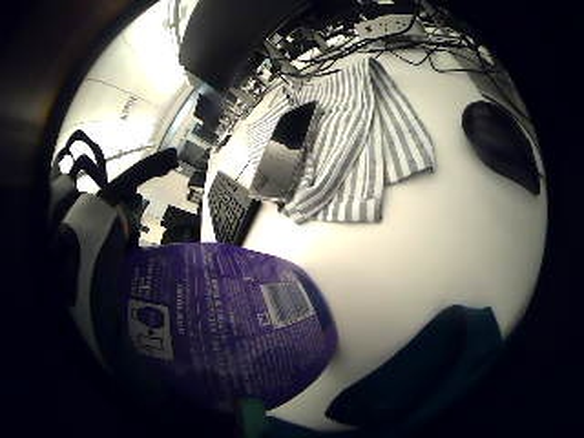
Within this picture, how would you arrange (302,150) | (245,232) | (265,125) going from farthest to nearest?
1. (265,125)
2. (245,232)
3. (302,150)

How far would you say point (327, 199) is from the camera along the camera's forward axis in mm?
113

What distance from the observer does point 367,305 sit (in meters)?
0.068

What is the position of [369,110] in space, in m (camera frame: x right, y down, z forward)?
(0.072, -0.100, 0.106)

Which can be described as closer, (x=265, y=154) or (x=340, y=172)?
(x=340, y=172)

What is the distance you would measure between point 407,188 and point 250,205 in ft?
0.582

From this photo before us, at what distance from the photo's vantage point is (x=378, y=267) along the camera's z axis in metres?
0.074

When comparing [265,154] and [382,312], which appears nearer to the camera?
[382,312]

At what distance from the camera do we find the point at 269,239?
15.1cm

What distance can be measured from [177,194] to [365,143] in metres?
2.316

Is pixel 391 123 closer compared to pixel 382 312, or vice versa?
pixel 382 312

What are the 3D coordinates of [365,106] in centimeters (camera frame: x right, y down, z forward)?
(7.1, -10.7, 10.9)

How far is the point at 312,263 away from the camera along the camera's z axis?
10.5 cm

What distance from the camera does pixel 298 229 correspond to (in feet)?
0.421

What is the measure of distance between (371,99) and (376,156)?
0.076m

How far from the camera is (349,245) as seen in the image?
92mm

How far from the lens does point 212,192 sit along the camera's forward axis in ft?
1.140

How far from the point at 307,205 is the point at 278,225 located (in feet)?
0.151

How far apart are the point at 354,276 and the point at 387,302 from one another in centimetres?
2.7

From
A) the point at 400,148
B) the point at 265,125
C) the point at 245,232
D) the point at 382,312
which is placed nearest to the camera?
the point at 382,312

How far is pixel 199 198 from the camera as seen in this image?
1.508 metres

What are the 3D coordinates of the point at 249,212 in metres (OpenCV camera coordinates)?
(-0.066, 0.002, 0.186)

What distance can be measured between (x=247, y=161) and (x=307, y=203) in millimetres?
239
